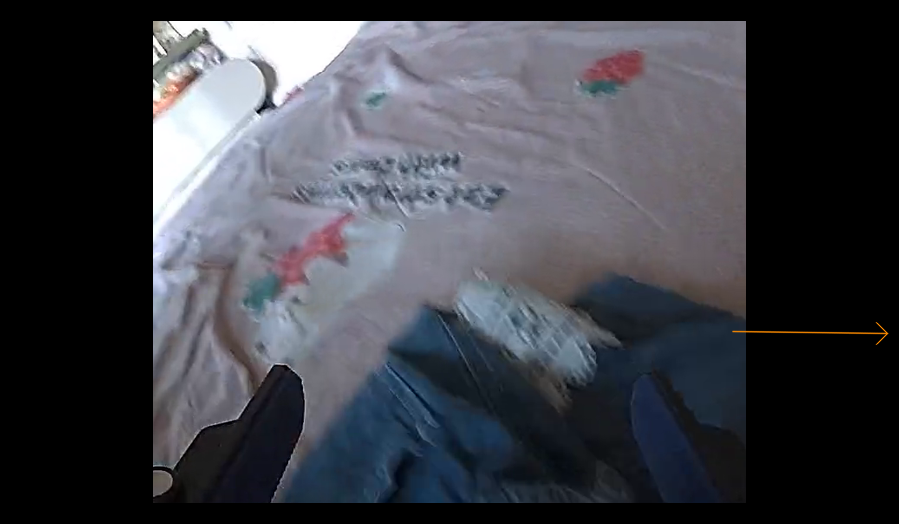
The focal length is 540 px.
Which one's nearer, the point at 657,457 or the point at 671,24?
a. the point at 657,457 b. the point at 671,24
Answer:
a. the point at 657,457
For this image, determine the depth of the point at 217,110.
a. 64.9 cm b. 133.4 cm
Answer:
b. 133.4 cm
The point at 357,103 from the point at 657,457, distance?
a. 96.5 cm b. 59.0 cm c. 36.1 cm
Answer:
b. 59.0 cm
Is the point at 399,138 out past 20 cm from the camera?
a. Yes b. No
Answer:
a. Yes
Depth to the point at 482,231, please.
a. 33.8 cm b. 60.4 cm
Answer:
a. 33.8 cm
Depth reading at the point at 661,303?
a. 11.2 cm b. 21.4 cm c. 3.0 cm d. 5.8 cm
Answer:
b. 21.4 cm
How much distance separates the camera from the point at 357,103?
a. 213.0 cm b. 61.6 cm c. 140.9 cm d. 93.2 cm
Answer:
b. 61.6 cm
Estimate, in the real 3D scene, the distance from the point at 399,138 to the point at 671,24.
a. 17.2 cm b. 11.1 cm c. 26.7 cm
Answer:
c. 26.7 cm
